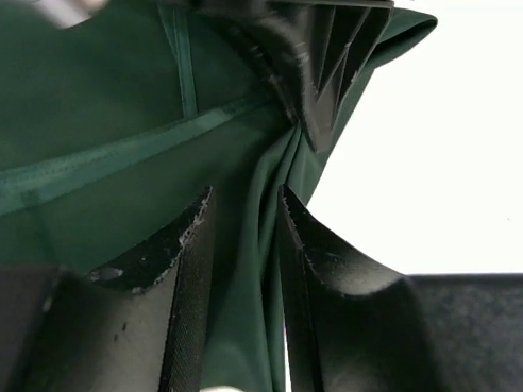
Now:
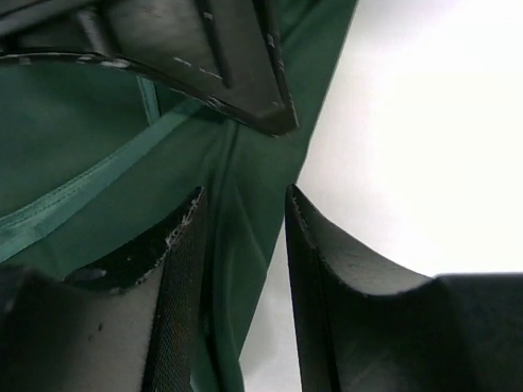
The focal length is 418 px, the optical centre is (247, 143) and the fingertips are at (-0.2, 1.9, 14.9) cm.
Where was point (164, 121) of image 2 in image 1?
[213, 116]
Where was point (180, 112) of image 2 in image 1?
[226, 111]
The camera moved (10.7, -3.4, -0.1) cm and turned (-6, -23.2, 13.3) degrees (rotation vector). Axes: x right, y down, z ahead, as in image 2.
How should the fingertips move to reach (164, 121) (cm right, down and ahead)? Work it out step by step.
Same point in image 1: (213, 116)
Lens distortion: small
Corrected for the turn = (213, 116) rotated by (6, 23.2, -13.3) degrees = (375, 58)
Parallax in x = 375 − 164 = 211 px
Pixels from centre = 375 − 247 = 128 px
Depth = (focal length × move right − pixels from centre × move ahead) ÷ parallax = (418 × 10.7 − 128 × (-0.1)) ÷ 211 = (4472.6 − (-12.8)) ÷ 211 = 4485.4 ÷ 211 = 21.3 cm
Right of the camera = (x − centre x) × depth ÷ focal length = (164 − 247) × 21.3 ÷ 418 = -4.2 cm
Down from the camera = (y − centre y) × depth ÷ focal length = (121 − 143) × 21.3 ÷ 418 = -1.1 cm
Offset = (right, down, depth) − fingertips = (-4.2, -1.1, 21.3) − (-0.2, 1.9, 14.9) = (-4.0, -3.0, 6.4) cm
If I closed now, would that point be between the fingertips? no
